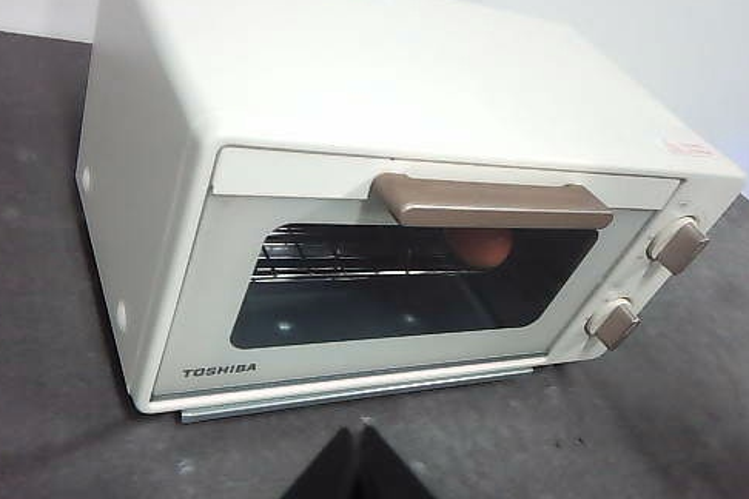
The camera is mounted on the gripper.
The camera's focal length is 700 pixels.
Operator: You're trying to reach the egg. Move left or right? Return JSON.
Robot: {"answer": "right"}
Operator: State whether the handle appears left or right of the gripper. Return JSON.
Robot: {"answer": "right"}
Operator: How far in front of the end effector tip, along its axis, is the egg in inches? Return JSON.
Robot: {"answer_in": 11.0}
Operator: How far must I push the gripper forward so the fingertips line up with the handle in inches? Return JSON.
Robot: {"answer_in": 7.7}
